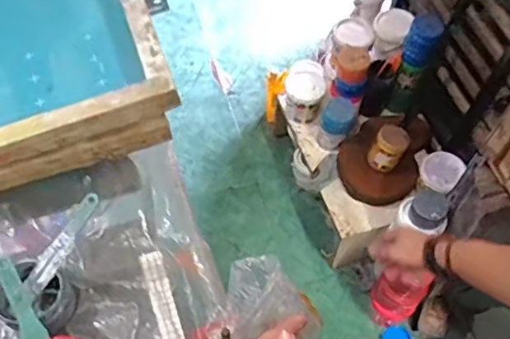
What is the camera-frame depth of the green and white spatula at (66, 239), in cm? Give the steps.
Edge pixels: (98, 198), (28, 290)
True span parallel to the image plane ~ 14.6 cm
Span in the image = sqrt((98 - 28)**2 + (290 - 198)**2) = 116 px
Focal length ~ 520 px
Distance = focal length * true span / span in the image = 520 * 14.6 / 116 = 65.4 cm
